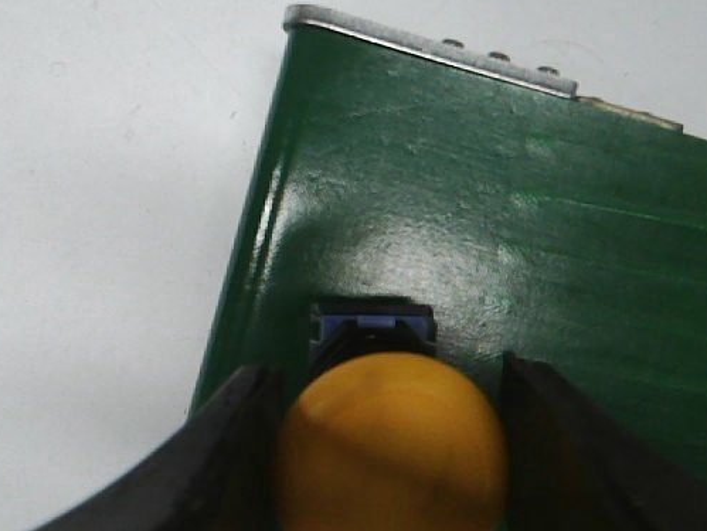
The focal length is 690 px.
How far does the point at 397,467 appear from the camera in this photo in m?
0.11

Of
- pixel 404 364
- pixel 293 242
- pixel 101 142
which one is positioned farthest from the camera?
pixel 101 142

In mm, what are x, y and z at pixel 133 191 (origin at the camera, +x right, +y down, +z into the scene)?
(-78, -26, 251)

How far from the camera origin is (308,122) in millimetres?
183

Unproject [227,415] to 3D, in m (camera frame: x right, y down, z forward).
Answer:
(-0.018, 0.022, 0.102)

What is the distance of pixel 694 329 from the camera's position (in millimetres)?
190

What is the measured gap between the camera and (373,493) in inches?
4.37

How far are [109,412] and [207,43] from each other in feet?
0.45

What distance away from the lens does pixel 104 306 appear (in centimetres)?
25.2

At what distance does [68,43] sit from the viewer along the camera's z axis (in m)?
0.25

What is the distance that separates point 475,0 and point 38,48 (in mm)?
156

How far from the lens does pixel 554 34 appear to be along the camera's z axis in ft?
0.84

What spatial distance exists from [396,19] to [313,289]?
12.1 centimetres

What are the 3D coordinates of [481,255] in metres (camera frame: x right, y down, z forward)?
(0.035, -0.003, 0.187)

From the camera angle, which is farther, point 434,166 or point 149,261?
point 149,261

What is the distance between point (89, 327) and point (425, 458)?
0.18 metres

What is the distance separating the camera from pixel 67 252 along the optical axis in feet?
0.82

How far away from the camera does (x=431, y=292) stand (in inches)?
7.34

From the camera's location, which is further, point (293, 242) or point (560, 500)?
point (293, 242)

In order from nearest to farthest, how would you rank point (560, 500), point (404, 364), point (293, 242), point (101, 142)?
point (560, 500)
point (404, 364)
point (293, 242)
point (101, 142)

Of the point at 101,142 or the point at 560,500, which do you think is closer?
the point at 560,500

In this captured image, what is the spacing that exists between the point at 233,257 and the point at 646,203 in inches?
4.49

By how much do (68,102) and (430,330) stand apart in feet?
0.54
